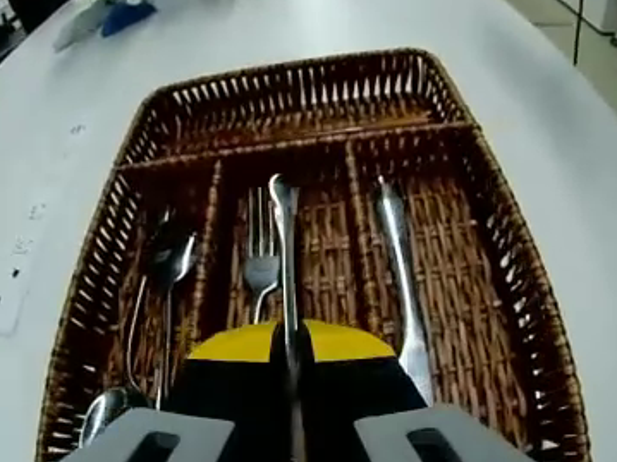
Estimate how far from the lens the spot at pixel (564, 110) is.
Estimated at 27.0 centimetres.
What's the as-the-crow-flies distance from the spot at pixel (399, 81) to the spot at pixel (320, 306)?
Around 20.3 centimetres.
Range to the spot at pixel (399, 81)?
That's 28.9 centimetres.
How far away from the viewer does the spot at pixel (313, 358) sit?
It's roughly 9.4 centimetres from the lens.
How far is the spot at pixel (322, 54) from me, looking through this camera?
36.9 centimetres, roughly.
Tell me how far into the scene the spot at pixel (320, 306) sits, measured from the camera.
I'd estimate 20.8 centimetres.
